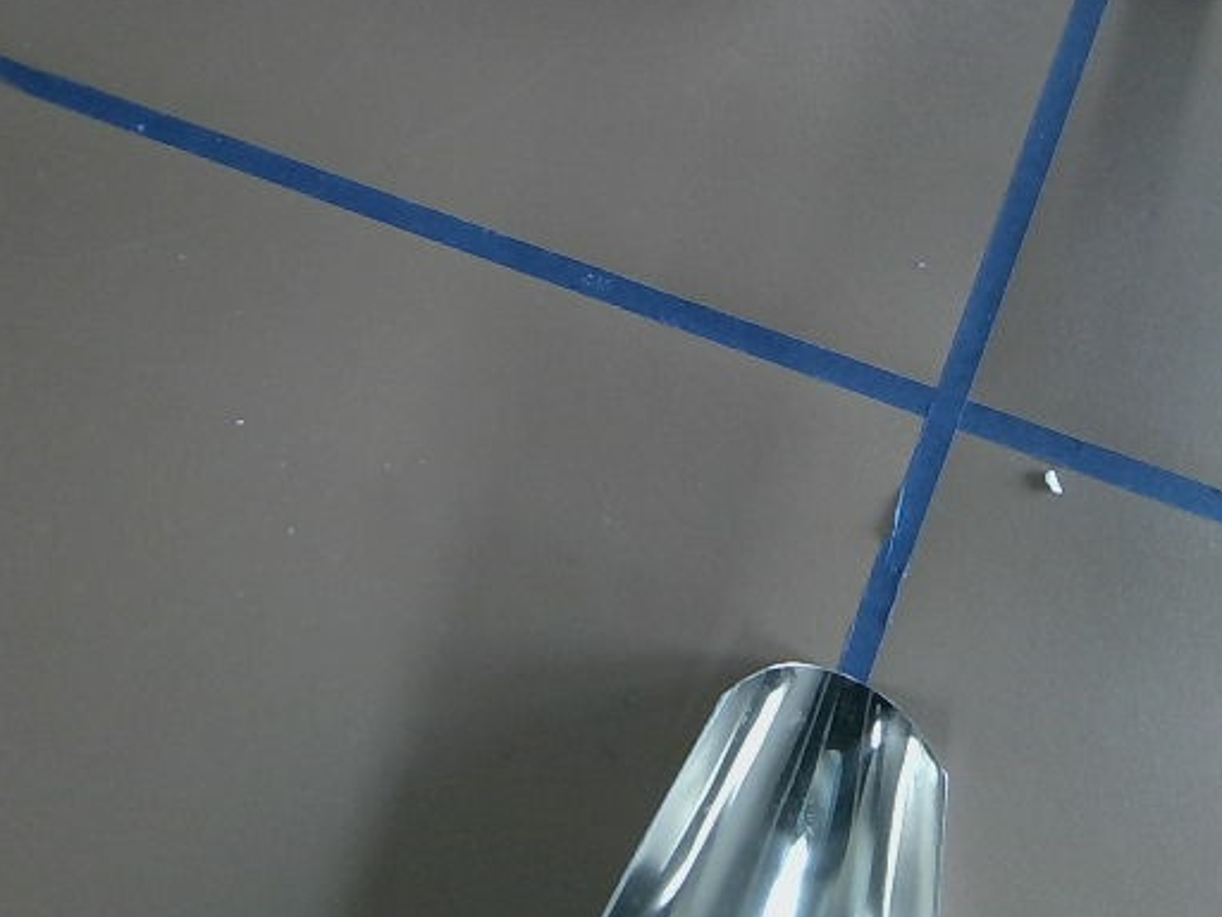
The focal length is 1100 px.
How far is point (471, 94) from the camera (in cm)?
37.3
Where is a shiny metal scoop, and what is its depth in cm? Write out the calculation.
Pixel: (805, 803)
Opposite edges: (669, 792), (943, 792)
Apparent span = 943 - 669 = 274 px
Physical span ≈ 8.3 cm
Depth = focal length · physical span / apparent span = 1100 · 8.3 / 274 = 33.3 cm
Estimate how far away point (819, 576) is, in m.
0.348
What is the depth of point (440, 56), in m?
0.375
